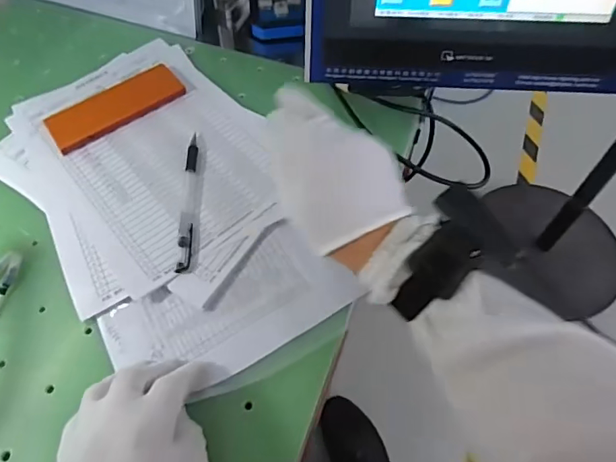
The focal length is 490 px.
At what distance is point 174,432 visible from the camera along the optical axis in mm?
339

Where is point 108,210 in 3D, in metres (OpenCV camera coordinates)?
(-0.197, -0.022, 0.467)

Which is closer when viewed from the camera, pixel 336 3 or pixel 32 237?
pixel 336 3

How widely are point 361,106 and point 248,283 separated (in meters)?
0.239

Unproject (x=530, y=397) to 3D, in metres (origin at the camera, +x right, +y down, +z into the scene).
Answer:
(0.138, 0.101, 0.331)

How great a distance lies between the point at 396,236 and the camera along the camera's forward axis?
1.156 feet

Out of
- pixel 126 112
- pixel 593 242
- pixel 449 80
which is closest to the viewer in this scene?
pixel 449 80

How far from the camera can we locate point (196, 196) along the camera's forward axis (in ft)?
1.549

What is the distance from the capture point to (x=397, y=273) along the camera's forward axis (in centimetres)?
34.2

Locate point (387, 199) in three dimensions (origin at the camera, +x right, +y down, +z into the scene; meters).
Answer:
(0.058, -0.025, 0.369)

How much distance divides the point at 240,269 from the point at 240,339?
6.2 cm

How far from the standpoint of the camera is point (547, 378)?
329 millimetres

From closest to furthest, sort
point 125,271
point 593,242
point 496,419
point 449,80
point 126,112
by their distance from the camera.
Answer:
point 496,419
point 125,271
point 449,80
point 126,112
point 593,242

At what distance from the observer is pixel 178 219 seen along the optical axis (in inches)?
17.98

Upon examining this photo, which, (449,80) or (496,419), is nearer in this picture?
(496,419)

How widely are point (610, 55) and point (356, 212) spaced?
295 mm

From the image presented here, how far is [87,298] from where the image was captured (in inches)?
16.59

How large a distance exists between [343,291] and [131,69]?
37.7 cm

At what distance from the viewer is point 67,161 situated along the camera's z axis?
1.623 ft

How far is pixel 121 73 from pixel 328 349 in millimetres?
403

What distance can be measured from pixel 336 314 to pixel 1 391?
28.0 centimetres

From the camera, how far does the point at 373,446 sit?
104.5 centimetres

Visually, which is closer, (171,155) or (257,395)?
(257,395)
